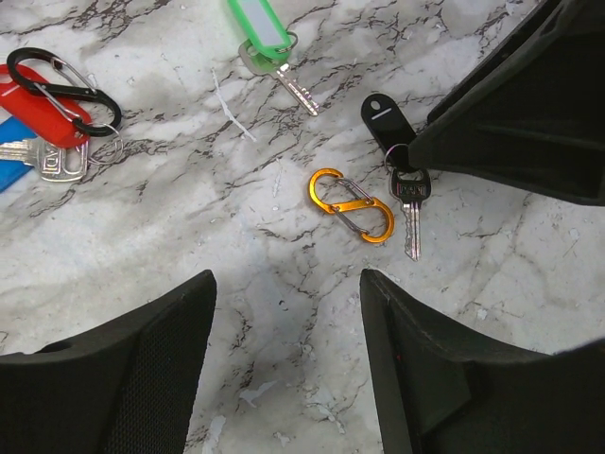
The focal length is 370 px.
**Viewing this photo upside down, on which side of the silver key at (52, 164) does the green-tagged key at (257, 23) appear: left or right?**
left

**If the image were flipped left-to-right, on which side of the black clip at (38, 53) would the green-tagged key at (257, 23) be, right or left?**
left

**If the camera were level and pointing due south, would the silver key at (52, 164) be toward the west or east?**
east

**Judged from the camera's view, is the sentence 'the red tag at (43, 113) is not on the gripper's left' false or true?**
false

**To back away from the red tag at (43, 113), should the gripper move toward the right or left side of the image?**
right

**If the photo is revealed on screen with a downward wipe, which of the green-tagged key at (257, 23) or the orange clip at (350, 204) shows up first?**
the green-tagged key

